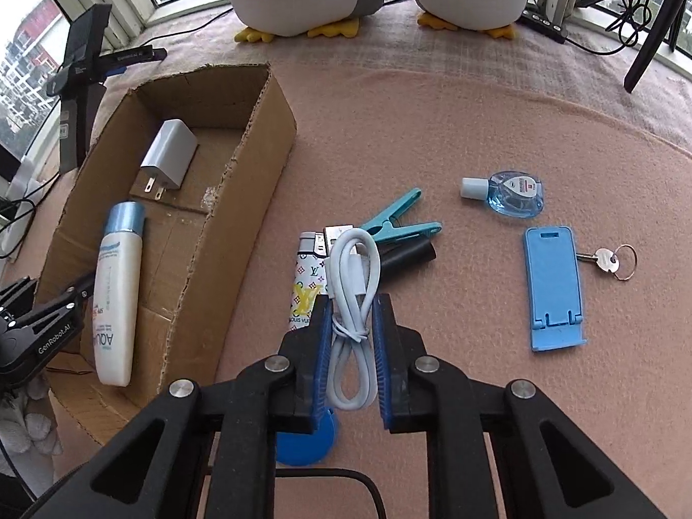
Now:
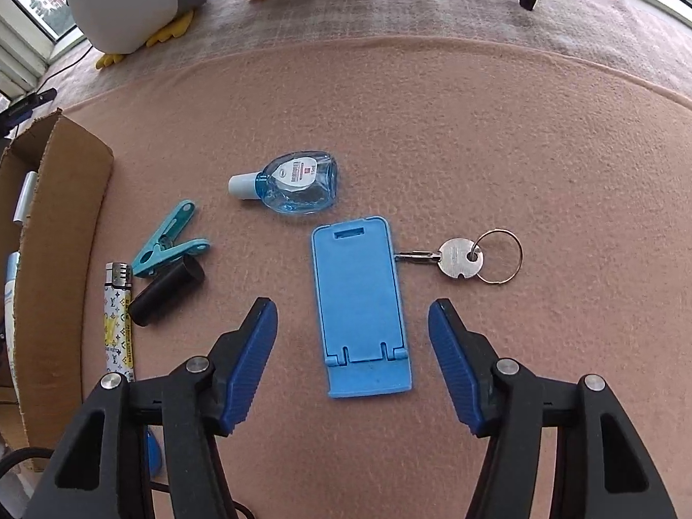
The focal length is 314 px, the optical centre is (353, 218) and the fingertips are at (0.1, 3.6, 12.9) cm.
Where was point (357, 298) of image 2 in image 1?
[555, 279]
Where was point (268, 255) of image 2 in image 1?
[490, 244]
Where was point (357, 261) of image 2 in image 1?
[554, 256]
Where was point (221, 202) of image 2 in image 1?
[443, 197]
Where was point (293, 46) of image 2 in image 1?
[479, 83]
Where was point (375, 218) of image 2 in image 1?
[564, 227]
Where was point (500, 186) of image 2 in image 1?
[623, 219]
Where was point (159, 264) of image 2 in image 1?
[386, 240]
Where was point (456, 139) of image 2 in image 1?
[599, 184]
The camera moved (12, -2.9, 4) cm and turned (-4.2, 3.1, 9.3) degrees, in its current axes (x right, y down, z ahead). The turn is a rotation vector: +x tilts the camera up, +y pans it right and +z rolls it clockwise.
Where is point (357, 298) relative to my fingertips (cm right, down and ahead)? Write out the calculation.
Match in image 1: (555, 279)
Lens distortion: too large to triangulate
Depth ≈ 13.3 cm
Right of the camera = (x − centre x) × depth ÷ focal length = (357 − 353) × 13.3 ÷ 314 = 0.2 cm
Down from the camera = (y − centre y) × depth ÷ focal length = (298 − 218) × 13.3 ÷ 314 = 3.4 cm
From the fingertips = (right, down, depth) − fingertips = (0.2, 3.4, 13.3) − (0.1, 3.6, 12.9) = (0.1, -0.2, 0.4) cm
Between the fingers? yes
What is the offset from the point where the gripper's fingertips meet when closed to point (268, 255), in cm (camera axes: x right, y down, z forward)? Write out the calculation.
Match in image 1: (490, 244)
Lens distortion: small
Corrected for the turn = (490, 244) rotated by (4.2, -3.1, -9.3) degrees = (471, 200)
Parallax in x = 471 − 268 = 203 px
Pixels from centre = 471 − 353 = 118 px
Depth = (focal length × move right − pixels from centre × move ahead) ÷ parallax = (314 × 12 − 118 × 4) ÷ 203 = (3768 − 472) ÷ 203 = 3296 ÷ 203 = 16.2 cm
Right of the camera = (x − centre x) × depth ÷ focal length = (268 − 353) × 16.2 ÷ 314 = -4.4 cm
Down from the camera = (y − centre y) × depth ÷ focal length = (255 − 218) × 16.2 ÷ 314 = 1.9 cm
From the fingertips = (right, down, depth) − fingertips = (-4.4, 1.9, 16.2) − (0.1, 3.6, 12.9) = (-4.5, -1.7, 3.3) cm
Between the fingers? no
